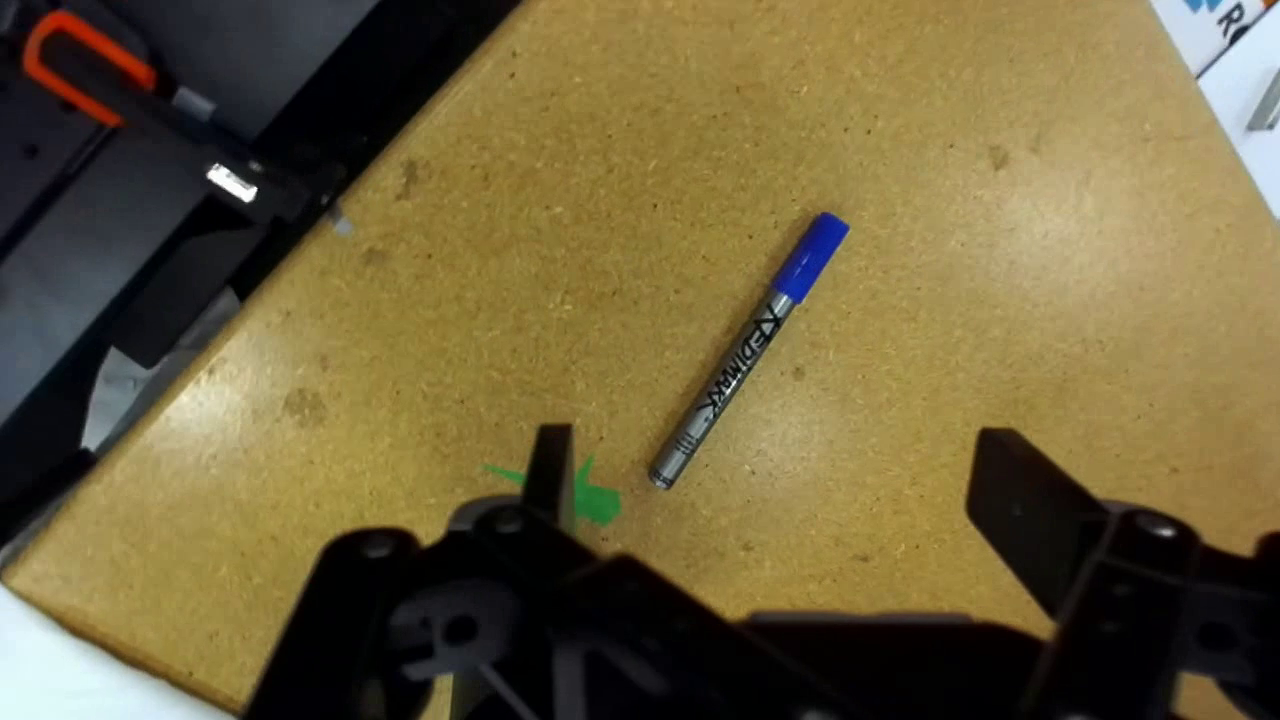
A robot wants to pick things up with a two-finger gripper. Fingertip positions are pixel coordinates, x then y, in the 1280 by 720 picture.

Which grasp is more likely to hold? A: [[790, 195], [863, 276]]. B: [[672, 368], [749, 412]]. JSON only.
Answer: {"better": "B", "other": "off_balance"}

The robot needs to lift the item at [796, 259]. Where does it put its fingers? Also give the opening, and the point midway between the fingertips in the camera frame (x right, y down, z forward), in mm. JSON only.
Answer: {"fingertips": [[714, 333], [764, 366]], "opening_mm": 36, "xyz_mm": [54, -7, 396]}

